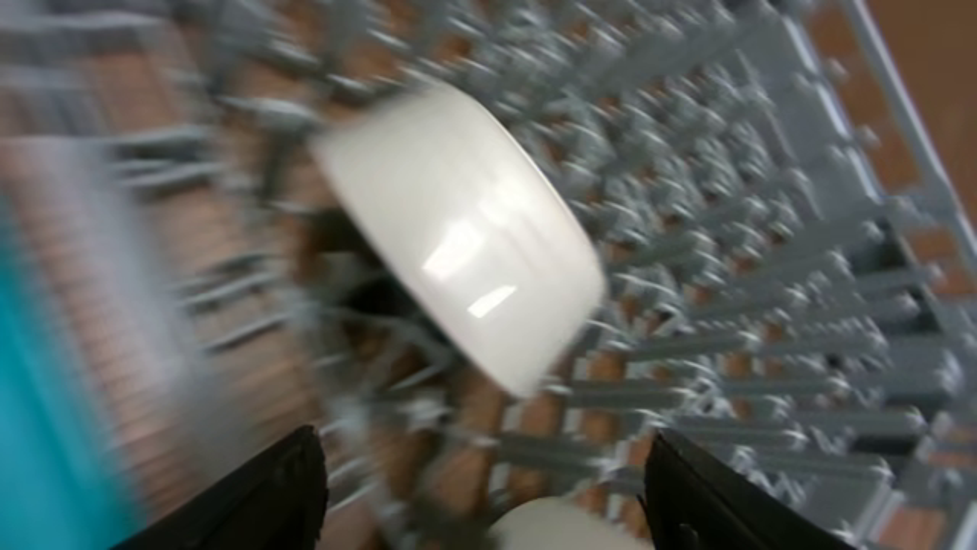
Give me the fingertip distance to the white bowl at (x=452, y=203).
Close to 7.5 centimeters.

